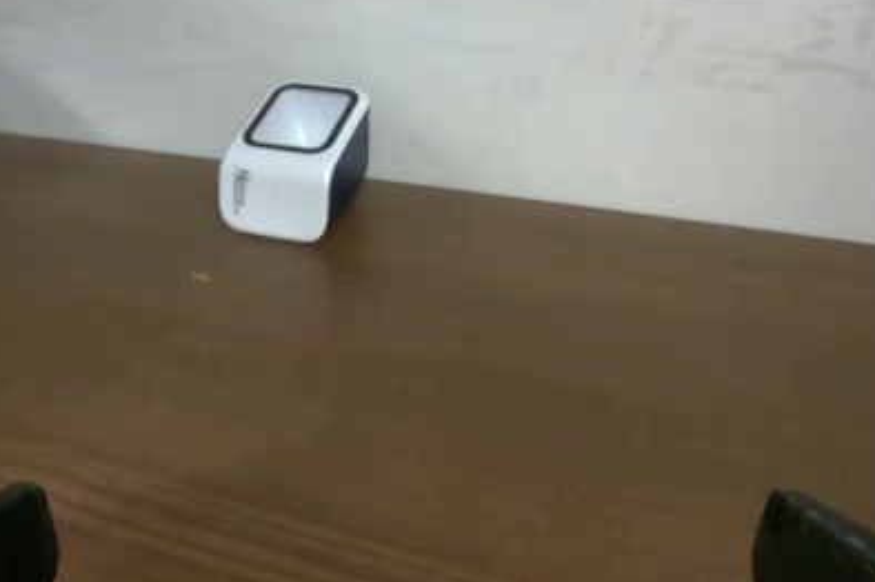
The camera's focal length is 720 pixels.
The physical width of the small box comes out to 11.4 cm.
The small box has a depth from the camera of 53.2 cm.
